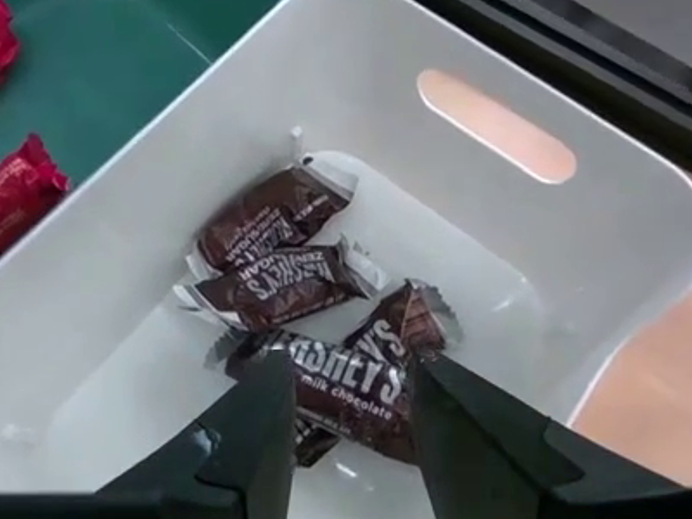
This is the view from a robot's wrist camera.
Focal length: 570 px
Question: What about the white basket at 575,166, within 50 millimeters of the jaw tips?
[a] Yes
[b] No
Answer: [b] No

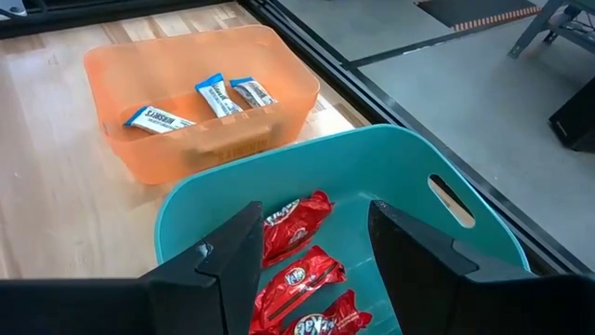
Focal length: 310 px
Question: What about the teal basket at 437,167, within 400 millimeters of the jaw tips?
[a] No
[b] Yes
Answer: [b] Yes

